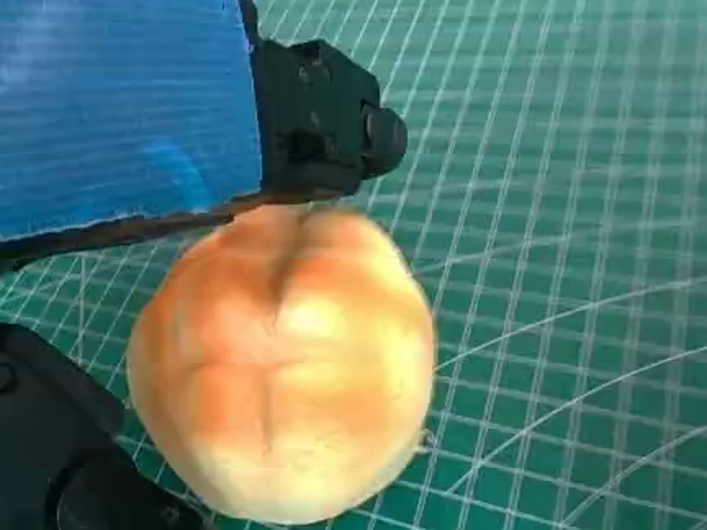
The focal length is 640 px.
Question: Edge to edge, how wide is the round bread roll?
Answer: 6.7 centimeters.

Question: What's the camera depth reading for the round bread roll?
Answer: 13.0 centimeters.

